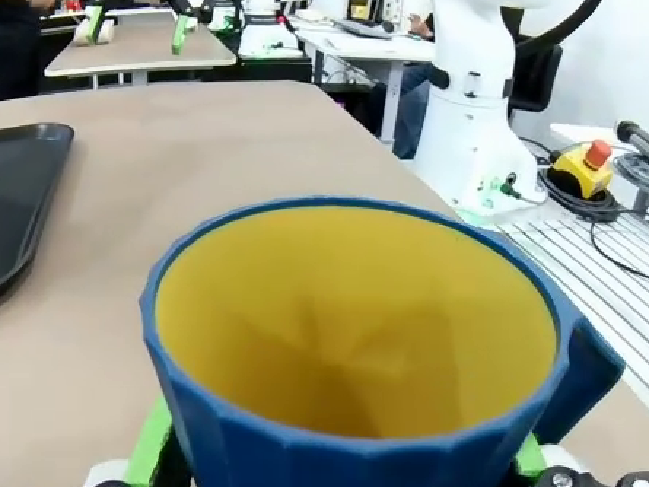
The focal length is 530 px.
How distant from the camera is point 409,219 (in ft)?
0.39

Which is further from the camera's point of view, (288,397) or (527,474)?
(288,397)

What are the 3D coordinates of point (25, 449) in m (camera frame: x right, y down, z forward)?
(-0.121, 0.082, 0.177)

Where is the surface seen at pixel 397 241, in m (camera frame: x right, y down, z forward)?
(0.017, -0.001, 0.122)

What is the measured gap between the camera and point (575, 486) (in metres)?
0.09

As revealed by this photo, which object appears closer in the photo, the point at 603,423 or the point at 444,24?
the point at 603,423

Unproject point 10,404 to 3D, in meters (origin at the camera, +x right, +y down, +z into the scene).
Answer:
(-0.139, 0.070, 0.197)

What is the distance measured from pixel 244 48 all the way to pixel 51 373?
1.61 metres

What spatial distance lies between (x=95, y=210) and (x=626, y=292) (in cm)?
57.7

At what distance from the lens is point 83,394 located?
8.27 inches

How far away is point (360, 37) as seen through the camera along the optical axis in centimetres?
207.9

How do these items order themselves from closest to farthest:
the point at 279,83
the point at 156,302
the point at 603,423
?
the point at 156,302, the point at 603,423, the point at 279,83

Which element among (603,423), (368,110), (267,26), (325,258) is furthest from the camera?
(368,110)

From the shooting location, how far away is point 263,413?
13.2cm

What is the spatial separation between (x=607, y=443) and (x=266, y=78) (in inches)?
63.00

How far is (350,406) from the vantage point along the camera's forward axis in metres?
0.14

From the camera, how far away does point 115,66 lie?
138.6cm

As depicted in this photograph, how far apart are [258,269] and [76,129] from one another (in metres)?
0.51

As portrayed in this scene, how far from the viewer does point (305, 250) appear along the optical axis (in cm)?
12.4

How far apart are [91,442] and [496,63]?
2.130 ft

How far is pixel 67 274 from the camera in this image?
0.29 metres

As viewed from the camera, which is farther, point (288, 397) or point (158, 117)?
point (158, 117)
